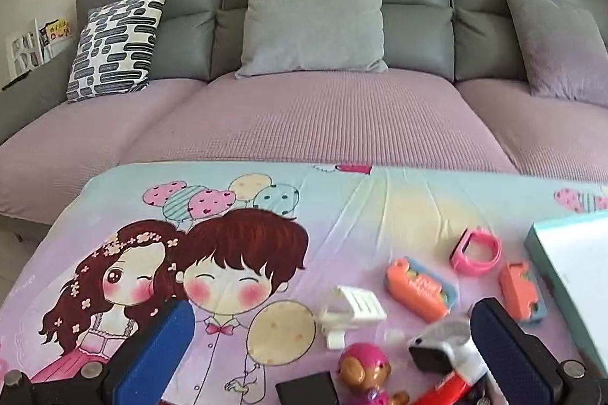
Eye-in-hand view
The camera depth at the orange case is 284 mm.
Looking through the camera, the grey sofa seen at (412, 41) is about 864 mm away.
Comparing the red-and-white tube with the pink wristband, the nearer to the camera is the red-and-white tube.
The orange case is approximately 42 mm in width.
